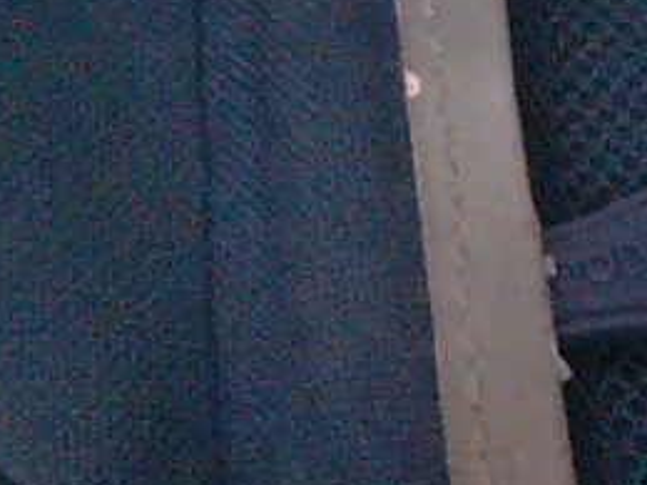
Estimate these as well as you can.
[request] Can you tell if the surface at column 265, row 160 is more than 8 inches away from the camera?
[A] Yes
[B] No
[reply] [B] No
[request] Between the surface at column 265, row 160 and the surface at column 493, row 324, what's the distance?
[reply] 1.0 inches
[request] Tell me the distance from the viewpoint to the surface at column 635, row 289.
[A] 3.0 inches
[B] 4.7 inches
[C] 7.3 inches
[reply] [A] 3.0 inches
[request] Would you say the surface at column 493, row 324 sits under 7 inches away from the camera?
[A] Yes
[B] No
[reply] [A] Yes
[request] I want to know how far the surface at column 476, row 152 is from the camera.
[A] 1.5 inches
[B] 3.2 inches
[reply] [B] 3.2 inches
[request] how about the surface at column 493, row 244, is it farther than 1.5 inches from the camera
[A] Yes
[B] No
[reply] [A] Yes
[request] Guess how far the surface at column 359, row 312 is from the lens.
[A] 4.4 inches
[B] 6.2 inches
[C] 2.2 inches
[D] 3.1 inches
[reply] [D] 3.1 inches
